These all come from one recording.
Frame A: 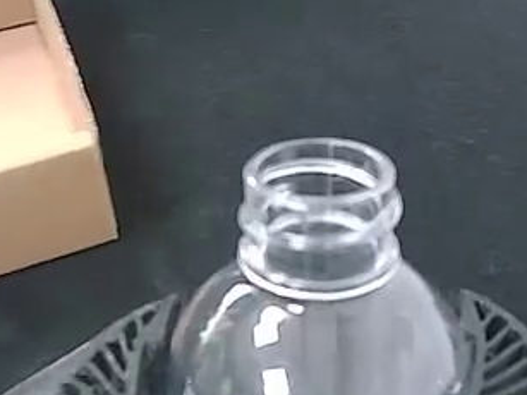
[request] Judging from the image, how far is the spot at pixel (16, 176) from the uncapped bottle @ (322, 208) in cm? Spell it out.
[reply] seventeen centimetres
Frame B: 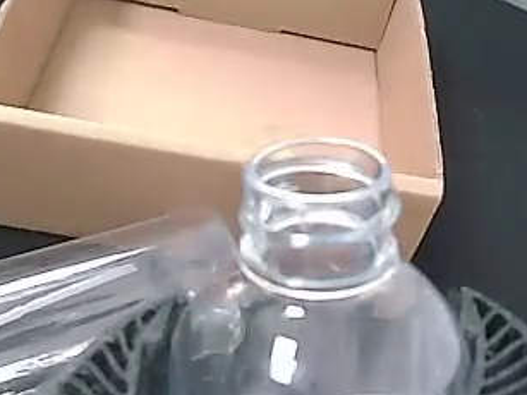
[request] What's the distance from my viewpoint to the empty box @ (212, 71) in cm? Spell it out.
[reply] thirty-four centimetres
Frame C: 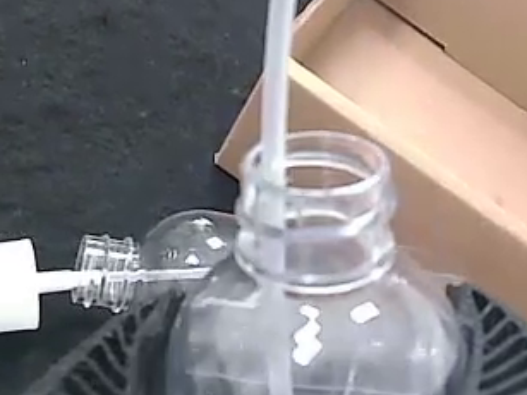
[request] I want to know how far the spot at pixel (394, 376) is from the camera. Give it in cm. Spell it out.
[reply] ten centimetres
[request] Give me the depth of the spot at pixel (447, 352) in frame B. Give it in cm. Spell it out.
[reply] eleven centimetres
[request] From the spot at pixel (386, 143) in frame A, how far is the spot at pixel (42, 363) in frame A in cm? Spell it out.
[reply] fifteen centimetres
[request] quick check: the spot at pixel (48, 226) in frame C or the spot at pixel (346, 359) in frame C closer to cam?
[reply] the spot at pixel (346, 359) in frame C
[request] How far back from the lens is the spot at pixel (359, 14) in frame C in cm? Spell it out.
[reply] thirty-four centimetres
